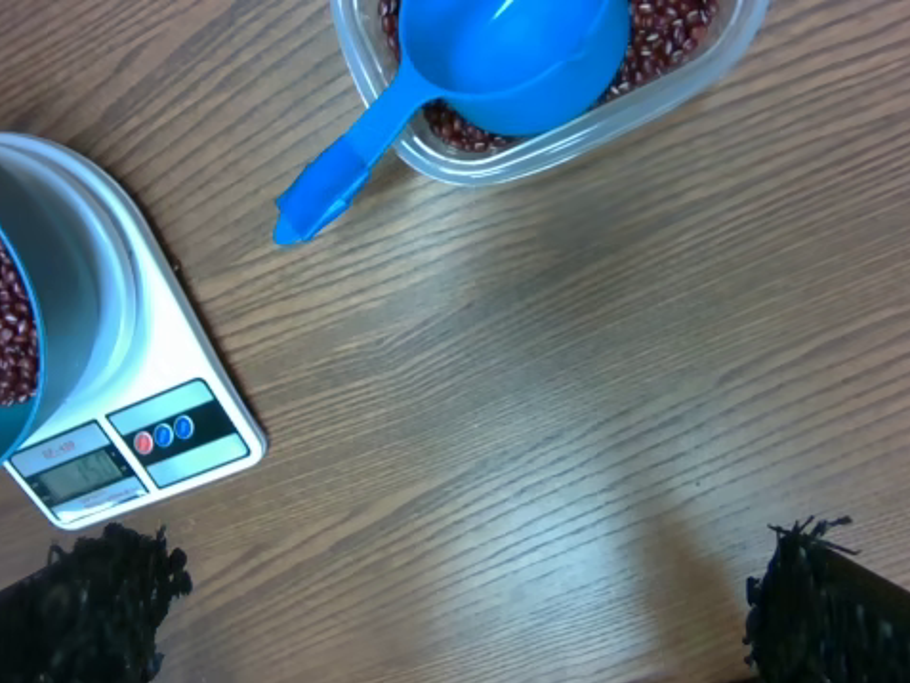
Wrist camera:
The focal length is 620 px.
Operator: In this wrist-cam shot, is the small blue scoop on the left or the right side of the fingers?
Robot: Right.
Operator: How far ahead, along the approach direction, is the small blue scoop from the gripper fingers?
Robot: About 7.4 inches.
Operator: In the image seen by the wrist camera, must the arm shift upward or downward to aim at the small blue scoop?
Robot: Up.
